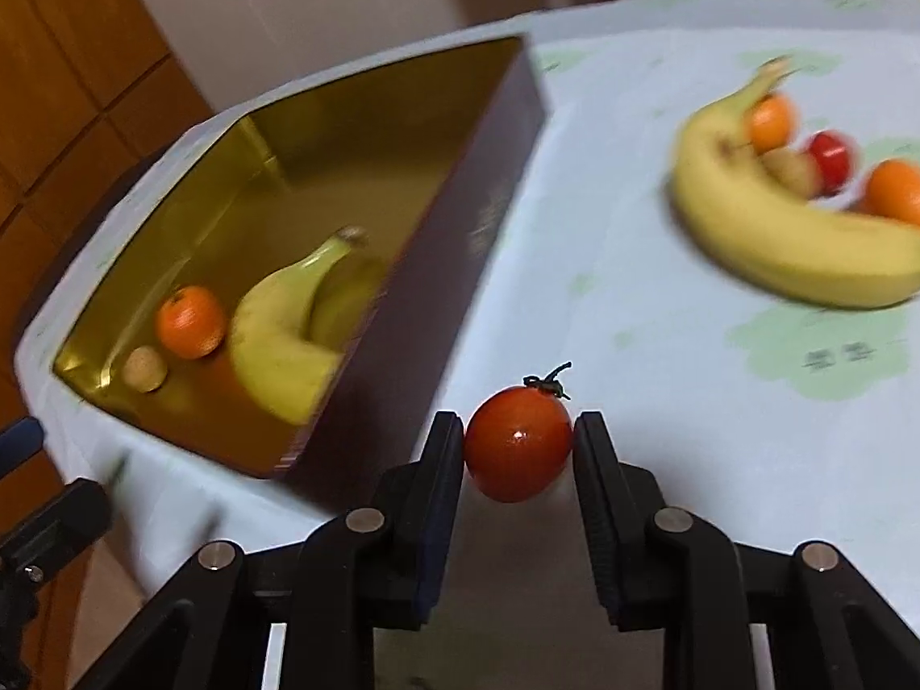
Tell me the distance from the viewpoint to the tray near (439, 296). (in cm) Roughly 17.8 centimetres from the viewpoint.
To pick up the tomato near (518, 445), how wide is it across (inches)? Approximately 1.0 inches.
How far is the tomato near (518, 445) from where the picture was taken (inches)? Roughly 4.2 inches from the viewpoint.
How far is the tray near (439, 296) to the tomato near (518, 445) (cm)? I get 8.3 centimetres.
